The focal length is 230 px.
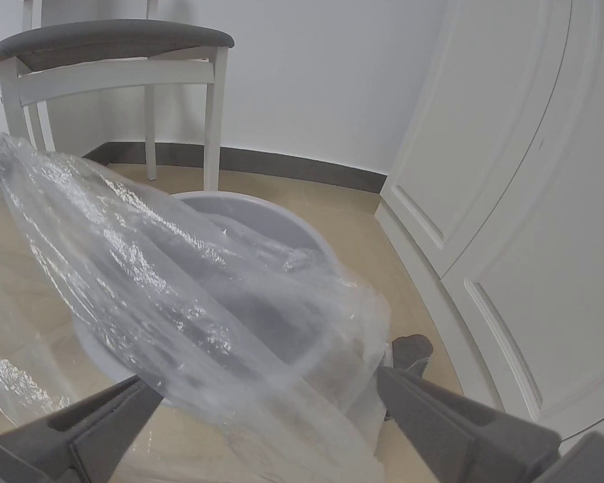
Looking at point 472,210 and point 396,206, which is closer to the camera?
point 472,210

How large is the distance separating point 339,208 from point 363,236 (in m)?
0.163

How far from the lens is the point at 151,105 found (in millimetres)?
560

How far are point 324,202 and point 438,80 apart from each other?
20.92 inches

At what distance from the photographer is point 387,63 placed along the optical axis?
27.71 inches

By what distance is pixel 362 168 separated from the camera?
3.163 feet

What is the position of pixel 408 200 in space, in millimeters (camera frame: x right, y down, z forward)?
(314, -123, 664)

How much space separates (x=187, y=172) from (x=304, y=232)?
745 mm

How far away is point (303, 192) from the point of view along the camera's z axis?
87.2cm

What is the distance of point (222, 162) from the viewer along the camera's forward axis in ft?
2.793

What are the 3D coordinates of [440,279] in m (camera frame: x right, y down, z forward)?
(0.335, 0.087, 0.523)

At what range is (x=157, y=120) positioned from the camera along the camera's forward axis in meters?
0.705

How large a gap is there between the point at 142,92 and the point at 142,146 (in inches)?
8.19

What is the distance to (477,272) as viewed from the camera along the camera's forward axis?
417 mm

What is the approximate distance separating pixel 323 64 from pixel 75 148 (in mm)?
877

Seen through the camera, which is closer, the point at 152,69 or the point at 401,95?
the point at 152,69

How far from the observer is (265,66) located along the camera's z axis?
0.669 m

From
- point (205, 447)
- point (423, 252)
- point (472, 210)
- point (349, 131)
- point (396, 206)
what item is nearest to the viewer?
point (205, 447)

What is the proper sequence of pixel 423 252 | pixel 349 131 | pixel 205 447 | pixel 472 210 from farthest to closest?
pixel 349 131, pixel 423 252, pixel 472 210, pixel 205 447

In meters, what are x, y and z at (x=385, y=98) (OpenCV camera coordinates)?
(0.323, -0.530, 0.786)

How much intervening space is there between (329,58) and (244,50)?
0.281 m

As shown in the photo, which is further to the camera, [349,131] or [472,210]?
[349,131]

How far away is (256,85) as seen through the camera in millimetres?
704
